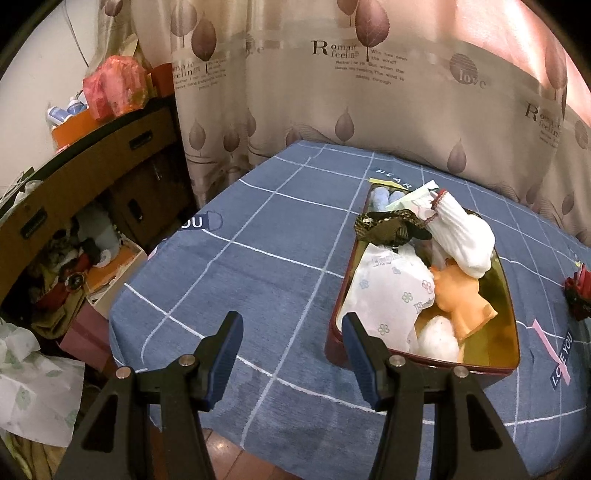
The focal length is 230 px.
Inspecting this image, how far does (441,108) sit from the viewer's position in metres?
0.34

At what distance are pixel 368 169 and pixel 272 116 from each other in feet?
0.96

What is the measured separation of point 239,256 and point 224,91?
21.17 inches

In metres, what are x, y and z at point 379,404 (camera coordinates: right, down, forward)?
(0.030, 0.051, 0.061)

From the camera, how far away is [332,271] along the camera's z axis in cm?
23.9

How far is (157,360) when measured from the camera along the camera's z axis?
16.5 cm

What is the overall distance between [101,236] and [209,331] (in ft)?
2.65

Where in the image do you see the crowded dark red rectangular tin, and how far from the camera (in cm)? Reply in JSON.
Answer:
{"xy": [334, 324], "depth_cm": 14.2}

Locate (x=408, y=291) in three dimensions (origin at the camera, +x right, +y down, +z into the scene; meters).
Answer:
(0.087, 0.028, 0.151)

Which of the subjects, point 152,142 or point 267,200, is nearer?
point 267,200

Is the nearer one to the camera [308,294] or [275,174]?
[308,294]

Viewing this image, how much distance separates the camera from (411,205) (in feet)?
0.75

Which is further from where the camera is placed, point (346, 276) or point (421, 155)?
point (421, 155)

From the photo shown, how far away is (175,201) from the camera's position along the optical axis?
2.497ft

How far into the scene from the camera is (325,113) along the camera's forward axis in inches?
18.78

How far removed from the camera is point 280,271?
24.2 cm

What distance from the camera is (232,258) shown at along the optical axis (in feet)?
0.85

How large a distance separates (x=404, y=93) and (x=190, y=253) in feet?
1.69
